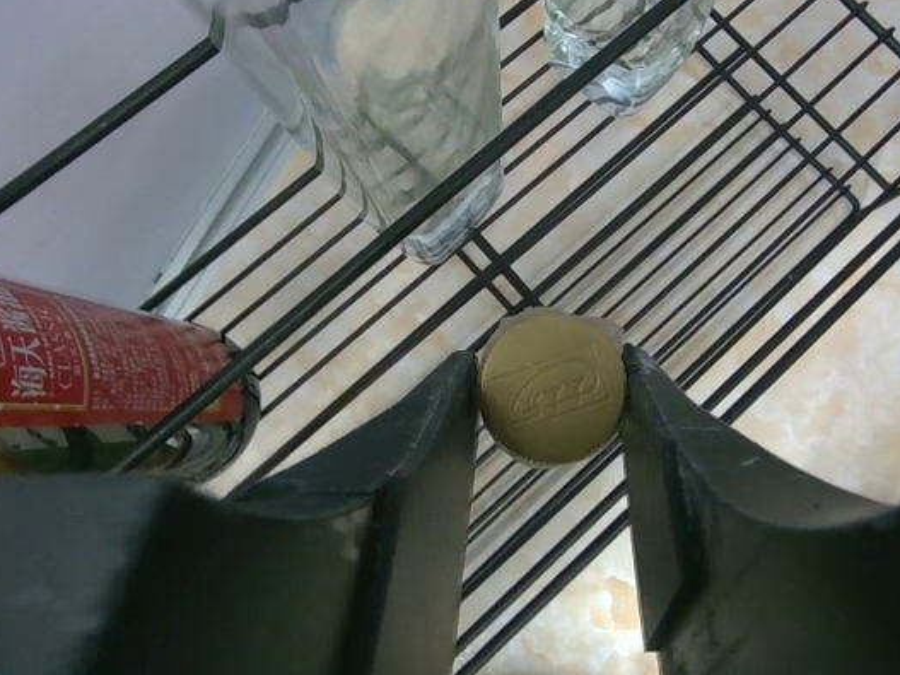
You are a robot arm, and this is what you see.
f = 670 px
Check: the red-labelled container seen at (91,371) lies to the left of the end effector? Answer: Yes
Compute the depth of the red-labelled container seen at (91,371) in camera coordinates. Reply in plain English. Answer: In this image, the depth of the red-labelled container seen at (91,371) is roughly 162 mm.
